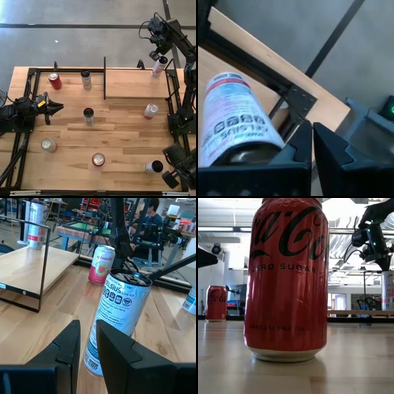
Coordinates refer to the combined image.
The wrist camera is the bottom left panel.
Measured from the fingertips, the can at (117,321) is 12.1cm away.
